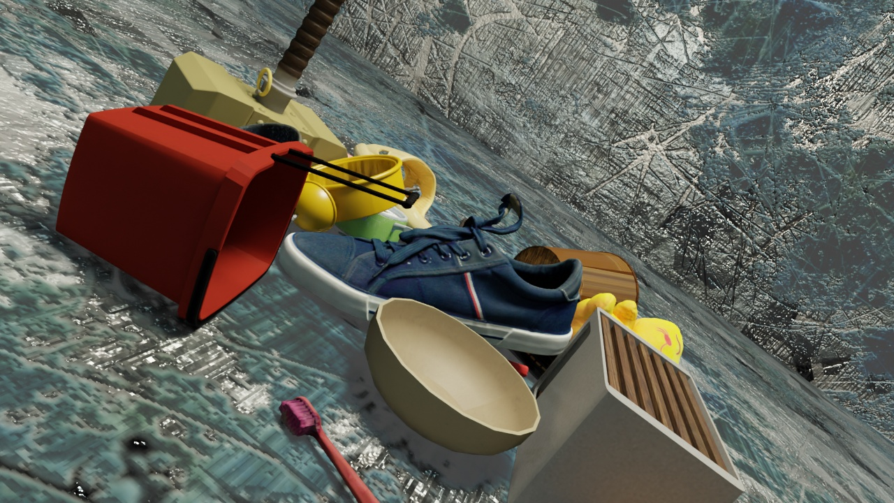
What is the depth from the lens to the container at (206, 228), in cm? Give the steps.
Opposite edges: (75, 148), (277, 251)
Physical size parallel to the image plane ≈ 16.0 cm
Apparent size = √((277 - 75)² + (251 - 148)²) = 227 px
Focal length ≈ 640 px
Depth = focal length × physical size / apparent size = 640 × 16.0 / 227 = 45.1 cm
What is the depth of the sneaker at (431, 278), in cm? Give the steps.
Opposite edges: (283, 238), (582, 282)
Physical size parallel to the image plane ≈ 28.4 cm
Apparent size = √((582 - 283)² + (282 - 238)²) = 302 px
Depth = focal length × physical size / apparent size = 640 × 28.4 / 302 = 60.2 cm
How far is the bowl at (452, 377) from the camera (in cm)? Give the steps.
Opposite edges: (370, 321), (530, 435)
Physical size parallel to the image plane ≈ 15.4 cm
Apparent size = √((530 - 370)² + (435 - 321)²) = 196 px
Depth = focal length × physical size / apparent size = 640 × 15.4 / 196 = 50.3 cm
